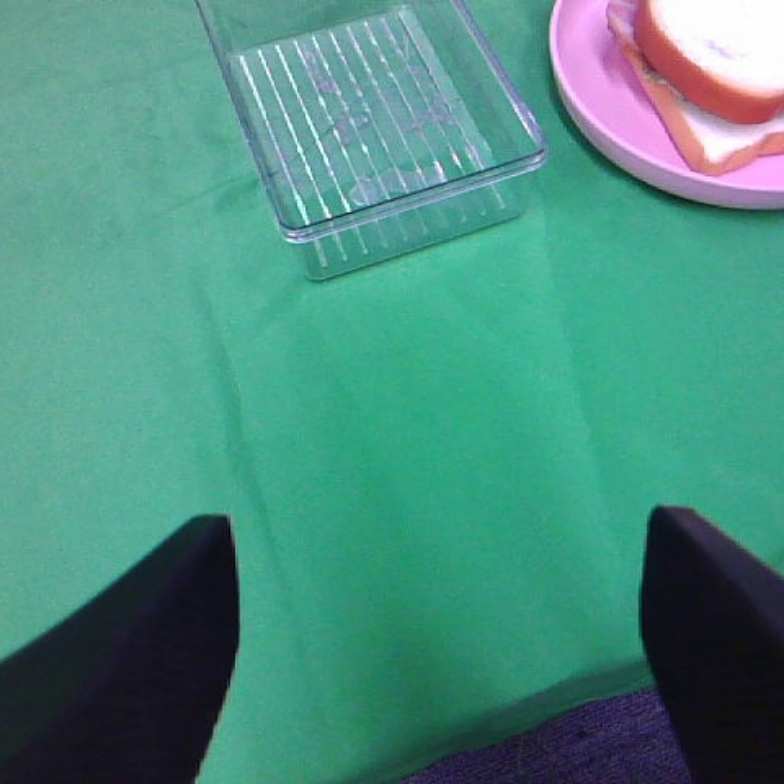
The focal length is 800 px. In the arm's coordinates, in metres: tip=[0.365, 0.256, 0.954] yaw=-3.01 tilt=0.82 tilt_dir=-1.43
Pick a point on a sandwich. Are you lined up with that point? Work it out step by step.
Sandwich: pixel (775, 67)
Where the gripper would land if it went straight down: (430, 686)
Error right in the picture: about 0.171 m
Error up in the picture: about 0.286 m
Picture right, in the arm's axes = (cos(yaw), sin(yaw)) = (cos(-3.01), sin(-3.01)) = (-0.991, -0.131)
Picture up, in the arm's axes = (-sin(yaw), cos(yaw)) = (0.131, -0.991)
Move = error right * picture right + error up * picture up = 0.171 * (-0.991, -0.131) + 0.286 * (0.131, -0.991) = (-0.132, -0.306) m
Goal = tip + move = (0.365, 0.256) + (-0.132, -0.306) = (0.233, -0.050) m
Length of the move = sqrt((-0.132)^2 + (-0.306)^2) = 0.333 m
Lined up (within 0.02 m)? 0.333 >= 0.02, so no
